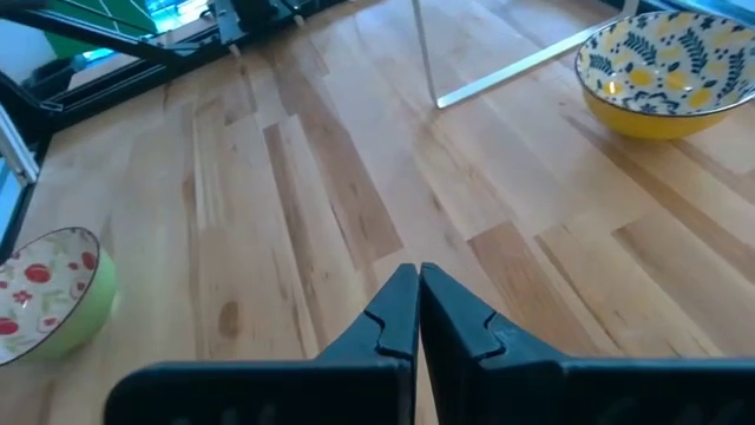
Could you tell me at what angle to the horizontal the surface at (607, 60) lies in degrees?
62
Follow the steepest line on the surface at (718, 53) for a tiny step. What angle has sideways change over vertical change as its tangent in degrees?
23
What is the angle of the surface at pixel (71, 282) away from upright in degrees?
48
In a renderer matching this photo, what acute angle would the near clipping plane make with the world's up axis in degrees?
51
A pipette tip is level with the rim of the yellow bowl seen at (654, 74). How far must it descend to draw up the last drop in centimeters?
5
